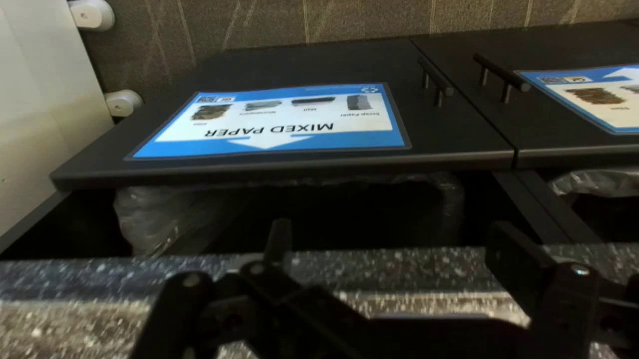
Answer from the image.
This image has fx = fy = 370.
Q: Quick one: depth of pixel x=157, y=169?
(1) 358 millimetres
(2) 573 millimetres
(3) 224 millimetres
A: (1) 358 millimetres
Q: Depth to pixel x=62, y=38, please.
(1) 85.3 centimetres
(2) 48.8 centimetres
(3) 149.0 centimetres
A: (1) 85.3 centimetres
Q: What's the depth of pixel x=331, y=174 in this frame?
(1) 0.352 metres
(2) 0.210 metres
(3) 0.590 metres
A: (1) 0.352 metres
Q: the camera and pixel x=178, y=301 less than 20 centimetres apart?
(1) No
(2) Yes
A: (2) Yes
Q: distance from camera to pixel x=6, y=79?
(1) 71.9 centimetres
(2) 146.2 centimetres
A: (1) 71.9 centimetres
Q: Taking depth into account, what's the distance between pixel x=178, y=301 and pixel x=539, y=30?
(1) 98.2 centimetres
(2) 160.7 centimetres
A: (1) 98.2 centimetres
